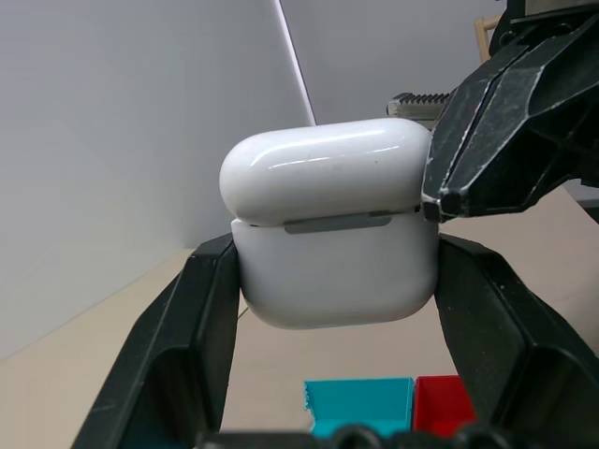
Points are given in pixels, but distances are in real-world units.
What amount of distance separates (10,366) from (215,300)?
2.052 ft

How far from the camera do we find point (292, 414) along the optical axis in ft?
0.844

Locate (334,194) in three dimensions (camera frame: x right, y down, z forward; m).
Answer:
(0.007, -0.006, 0.075)

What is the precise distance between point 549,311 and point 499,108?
37 mm

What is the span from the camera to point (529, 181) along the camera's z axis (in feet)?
0.215

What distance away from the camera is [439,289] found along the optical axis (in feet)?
0.298

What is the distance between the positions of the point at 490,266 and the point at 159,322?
2.52 inches

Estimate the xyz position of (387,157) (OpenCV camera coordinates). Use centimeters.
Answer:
(1.7, -1.3, 7.2)

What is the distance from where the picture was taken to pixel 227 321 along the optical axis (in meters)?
0.080

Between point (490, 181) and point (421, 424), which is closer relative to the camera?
point (490, 181)

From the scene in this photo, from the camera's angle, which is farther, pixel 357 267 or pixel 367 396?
pixel 367 396

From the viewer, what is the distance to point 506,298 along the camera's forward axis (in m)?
0.065

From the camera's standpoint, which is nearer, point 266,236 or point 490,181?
point 490,181

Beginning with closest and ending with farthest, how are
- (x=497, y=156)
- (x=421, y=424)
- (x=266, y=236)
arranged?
1. (x=497, y=156)
2. (x=266, y=236)
3. (x=421, y=424)

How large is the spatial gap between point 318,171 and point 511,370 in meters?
0.049

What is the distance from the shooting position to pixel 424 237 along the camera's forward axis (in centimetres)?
8.4

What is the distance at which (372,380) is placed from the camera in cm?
22.5

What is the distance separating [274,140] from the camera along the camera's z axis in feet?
0.253

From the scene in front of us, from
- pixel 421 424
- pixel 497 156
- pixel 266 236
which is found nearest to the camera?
pixel 497 156

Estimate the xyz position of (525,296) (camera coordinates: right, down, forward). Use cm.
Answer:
(4.0, 1.3, 6.6)

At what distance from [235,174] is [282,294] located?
3.1 cm

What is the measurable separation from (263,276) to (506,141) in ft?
0.186

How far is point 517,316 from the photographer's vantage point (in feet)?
0.203
